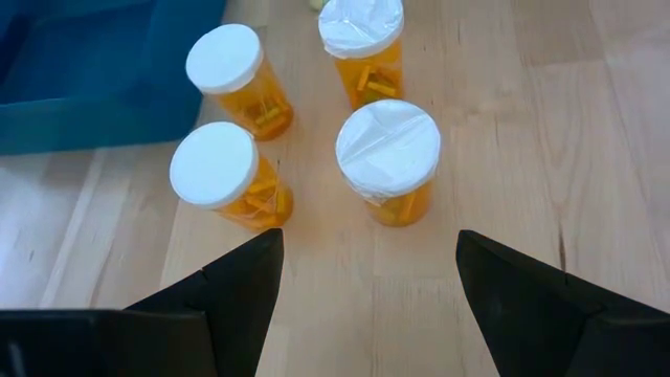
Is the pixel column number of the white cap seen at column 215, row 158 lower than that of the image's centre column? -> yes
Which side should I shove the dark blue tray seen at column 80, row 83 from, right or left, so it slides out of the frame across the closer side edge? -> right
